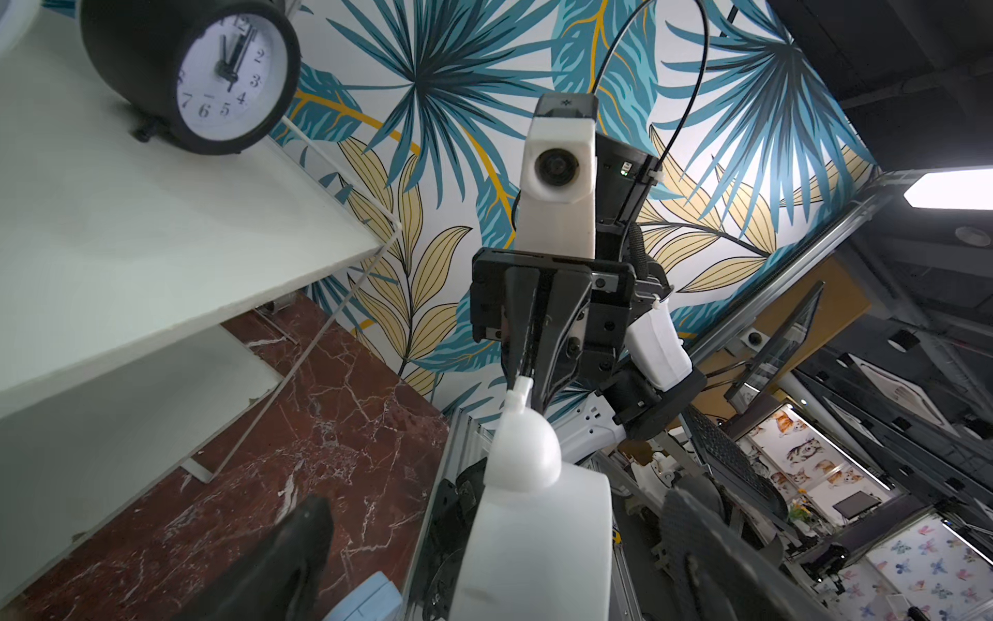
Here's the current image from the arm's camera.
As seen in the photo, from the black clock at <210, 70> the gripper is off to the right.
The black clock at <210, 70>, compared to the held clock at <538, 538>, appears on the left side in the image.
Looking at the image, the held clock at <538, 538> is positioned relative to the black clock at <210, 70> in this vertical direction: down.
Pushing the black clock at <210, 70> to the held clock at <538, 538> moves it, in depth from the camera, closer
